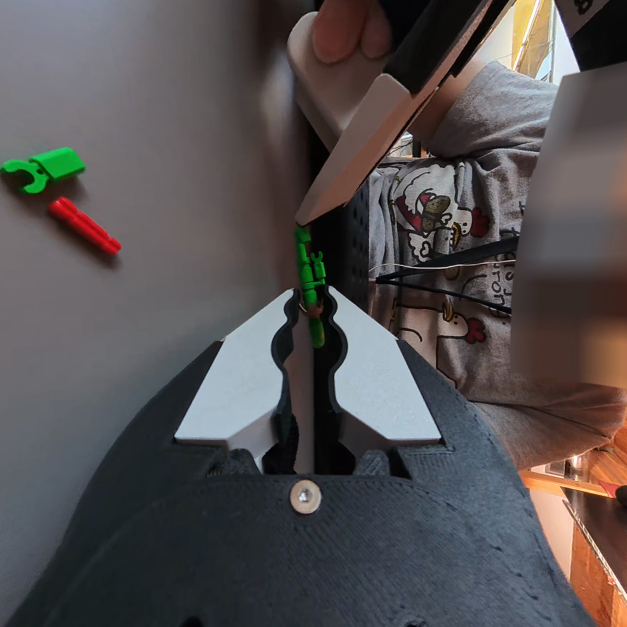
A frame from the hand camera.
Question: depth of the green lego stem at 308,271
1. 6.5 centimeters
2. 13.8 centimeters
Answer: 2

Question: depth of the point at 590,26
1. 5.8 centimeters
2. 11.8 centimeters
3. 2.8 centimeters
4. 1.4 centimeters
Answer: 2

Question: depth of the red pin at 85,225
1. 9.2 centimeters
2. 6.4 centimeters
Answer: 2

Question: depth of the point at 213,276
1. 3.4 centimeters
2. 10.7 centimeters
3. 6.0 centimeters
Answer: 2

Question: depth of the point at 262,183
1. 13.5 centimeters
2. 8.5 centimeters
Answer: 1

